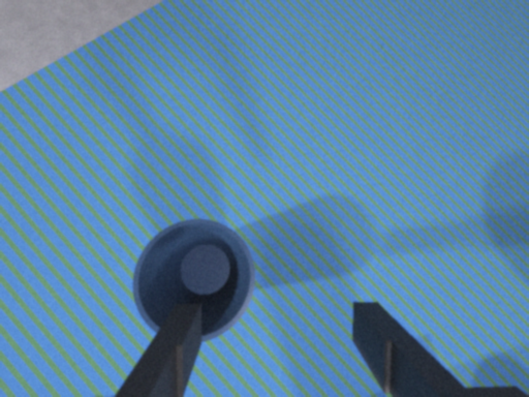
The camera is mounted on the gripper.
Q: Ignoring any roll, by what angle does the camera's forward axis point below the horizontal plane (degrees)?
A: 76
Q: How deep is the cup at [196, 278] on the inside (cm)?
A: 5.7
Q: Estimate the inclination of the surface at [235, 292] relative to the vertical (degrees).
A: 12
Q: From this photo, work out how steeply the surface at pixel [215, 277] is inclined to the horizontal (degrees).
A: 0
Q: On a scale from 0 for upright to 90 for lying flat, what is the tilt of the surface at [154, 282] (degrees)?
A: 12
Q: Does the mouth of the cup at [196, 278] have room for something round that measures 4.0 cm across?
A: yes
